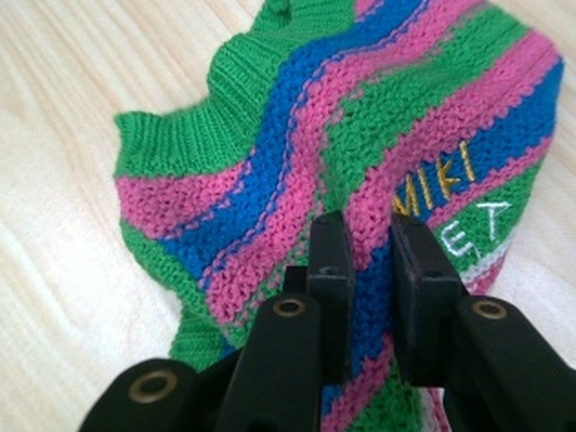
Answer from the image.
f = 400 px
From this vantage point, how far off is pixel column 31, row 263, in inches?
6.1
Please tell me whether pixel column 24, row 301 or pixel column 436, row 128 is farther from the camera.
pixel column 24, row 301
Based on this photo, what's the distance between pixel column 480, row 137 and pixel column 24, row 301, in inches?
6.5
